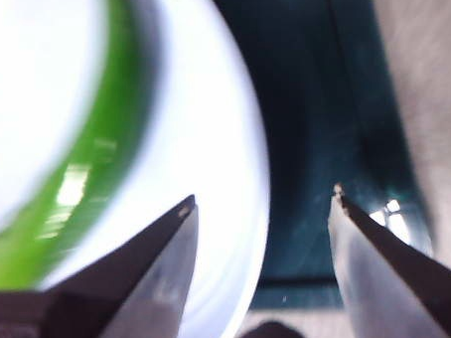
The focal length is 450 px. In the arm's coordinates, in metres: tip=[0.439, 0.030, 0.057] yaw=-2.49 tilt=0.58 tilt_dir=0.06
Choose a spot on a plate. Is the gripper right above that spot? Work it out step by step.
Plate: at (24, 44)
Where the gripper would land: (320, 198)
Error right in the picture ~ -0.144 m
Error up in the picture ~ 0.058 m
Picture right, in the arm's axes = (cos(yaw), sin(yaw)) = (cos(-2.49), sin(-2.49)) = (-0.795, -0.606)
Picture up, in the arm's axes = (-sin(yaw), cos(yaw)) = (0.606, -0.795)
Move = error right * picture right + error up * picture up = -0.144 * (-0.795, -0.606) + 0.058 * (0.606, -0.795) = (0.150, 0.041) m
Target = tip + move = (0.439, 0.030) + (0.150, 0.041) = (0.589, 0.071) m
Distance to move = sqrt(0.150**2 + 0.041**2) = 0.156 m
Lined up (within 0.02 m)? 0.156 >= 0.02, so no
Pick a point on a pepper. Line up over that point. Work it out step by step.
Pepper: at (15, 259)
Where the gripper would land: (320, 198)
Error right in the picture ~ -0.124 m
Error up in the picture ~ -0.035 m
Picture right, in the arm's axes = (cos(yaw), sin(yaw)) = (cos(-2.49), sin(-2.49)) = (-0.795, -0.606)
Picture up, in the arm's axes = (-sin(yaw), cos(yaw)) = (0.606, -0.795)
Move = error right * picture right + error up * picture up = -0.124 * (-0.795, -0.606) + (-0.035) * (0.606, -0.795) = (0.077, 0.103) m
Target = tip + move = (0.439, 0.030) + (0.077, 0.103) = (0.516, 0.133) m
Distance to move = sqrt(0.077**2 + 0.103**2) = 0.129 m
Already lined up (within 0.02 m)? 0.129 >= 0.02, so no
